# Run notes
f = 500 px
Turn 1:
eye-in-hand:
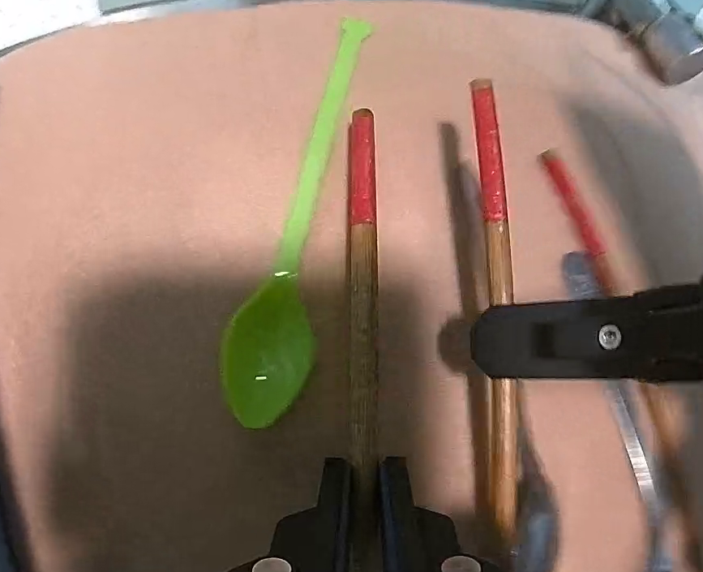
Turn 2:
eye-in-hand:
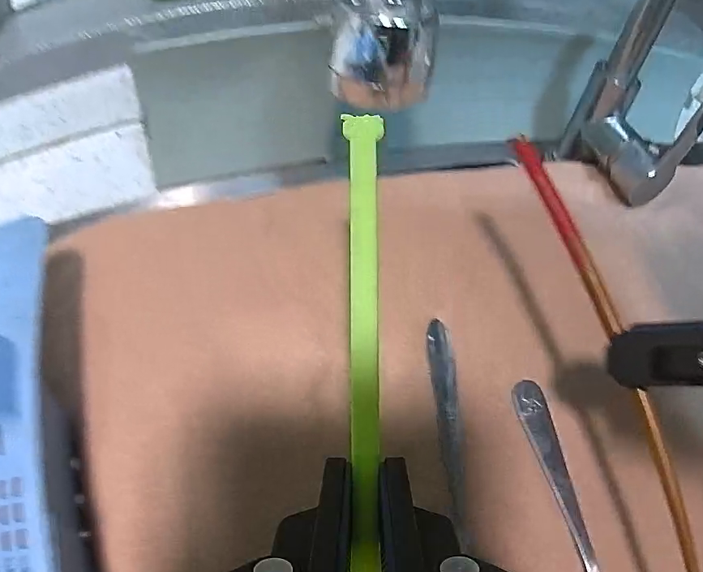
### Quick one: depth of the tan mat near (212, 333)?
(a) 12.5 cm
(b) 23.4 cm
(b)

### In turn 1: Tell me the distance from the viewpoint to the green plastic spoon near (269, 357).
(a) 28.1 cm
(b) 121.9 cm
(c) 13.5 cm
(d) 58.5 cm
(c)

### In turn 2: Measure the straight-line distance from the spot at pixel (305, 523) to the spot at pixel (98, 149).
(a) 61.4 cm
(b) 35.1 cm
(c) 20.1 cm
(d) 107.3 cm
(b)

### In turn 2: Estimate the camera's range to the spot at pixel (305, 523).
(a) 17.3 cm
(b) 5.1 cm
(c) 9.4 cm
(c)

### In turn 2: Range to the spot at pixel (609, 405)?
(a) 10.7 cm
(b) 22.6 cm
(b)

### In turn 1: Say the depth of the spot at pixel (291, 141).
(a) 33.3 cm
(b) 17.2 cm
(b)

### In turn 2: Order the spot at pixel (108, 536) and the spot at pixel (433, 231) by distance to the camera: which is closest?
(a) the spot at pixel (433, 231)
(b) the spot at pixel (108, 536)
(b)

